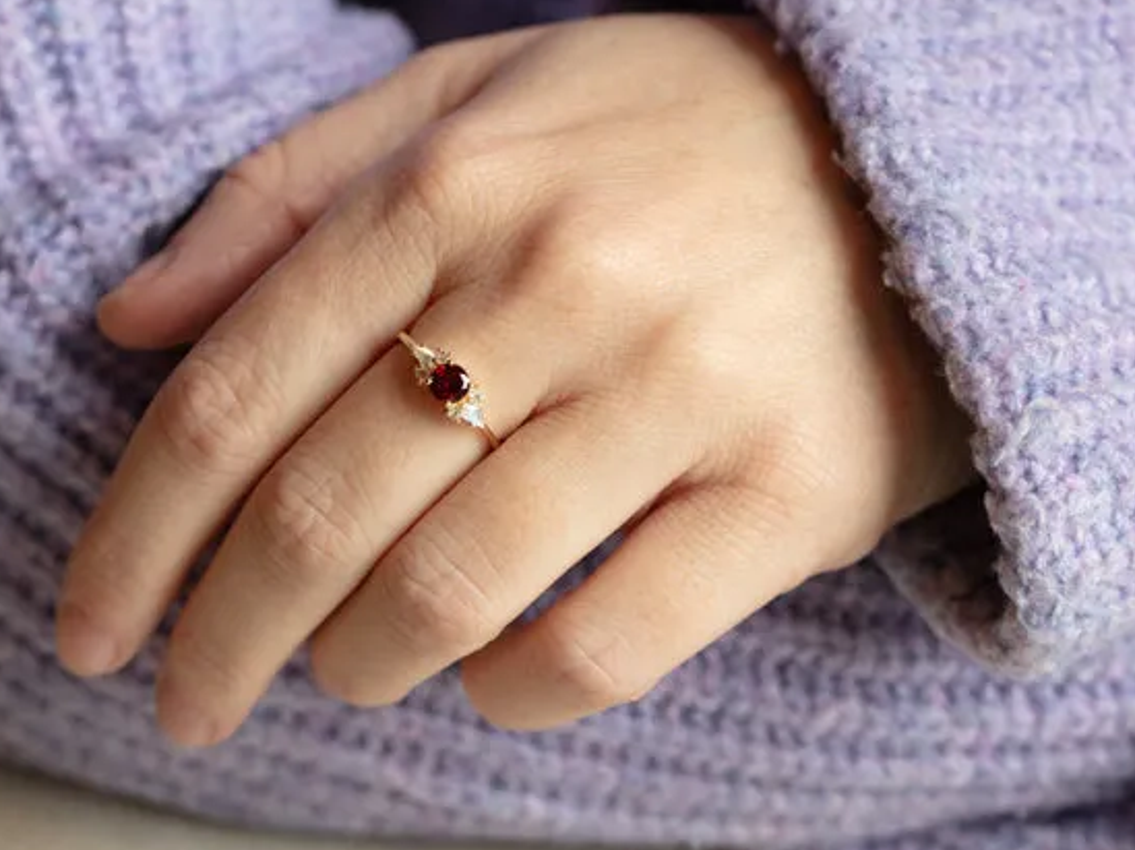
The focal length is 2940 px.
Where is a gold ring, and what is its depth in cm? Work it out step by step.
Position in the image: (449, 387)
Edges: (404, 331), (497, 447)
Span in pixels = sqrt((497 - 404)^2 + (447 - 331)^2) = 149 px
Actual span: about 1.8 cm
Distance from the camera = focal length * actual span / span in pixels = 2940 * 1.8 / 149 = 35.5 cm
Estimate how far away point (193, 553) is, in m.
0.370
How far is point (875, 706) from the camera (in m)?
0.391
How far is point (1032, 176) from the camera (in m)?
0.375
